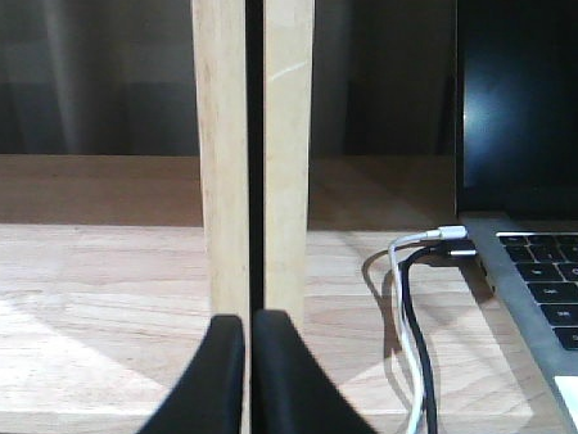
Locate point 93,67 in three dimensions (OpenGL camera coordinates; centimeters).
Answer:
(-19.2, 14.6, -60.6)

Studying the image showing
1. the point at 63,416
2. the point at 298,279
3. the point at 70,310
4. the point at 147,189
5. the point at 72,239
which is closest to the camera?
the point at 298,279

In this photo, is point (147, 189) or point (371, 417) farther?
point (147, 189)

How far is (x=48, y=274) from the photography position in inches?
15.65

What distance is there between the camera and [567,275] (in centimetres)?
39.2

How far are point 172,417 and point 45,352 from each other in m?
0.286

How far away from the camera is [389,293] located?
39.4 centimetres

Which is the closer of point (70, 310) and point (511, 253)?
point (70, 310)

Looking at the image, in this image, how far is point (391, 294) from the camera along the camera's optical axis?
392mm

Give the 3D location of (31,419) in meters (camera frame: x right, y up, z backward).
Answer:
(-0.126, -0.099, -0.307)

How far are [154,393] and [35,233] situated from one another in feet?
0.601

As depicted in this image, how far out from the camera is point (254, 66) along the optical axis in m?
0.230

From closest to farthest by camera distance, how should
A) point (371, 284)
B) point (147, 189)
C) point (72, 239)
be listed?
point (371, 284), point (72, 239), point (147, 189)

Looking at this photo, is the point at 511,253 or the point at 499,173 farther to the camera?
the point at 499,173

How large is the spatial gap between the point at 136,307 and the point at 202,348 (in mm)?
283

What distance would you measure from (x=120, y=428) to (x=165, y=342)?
52 mm

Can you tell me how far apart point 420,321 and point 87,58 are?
414 mm

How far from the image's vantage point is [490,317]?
14.77 inches

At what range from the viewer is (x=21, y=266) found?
0.404m

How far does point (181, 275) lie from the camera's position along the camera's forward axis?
1.309 feet

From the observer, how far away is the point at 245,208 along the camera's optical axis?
10.01 inches

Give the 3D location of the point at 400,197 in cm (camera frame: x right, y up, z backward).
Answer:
(8.6, 1.5, -49.8)

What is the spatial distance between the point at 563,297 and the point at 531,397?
0.074 meters
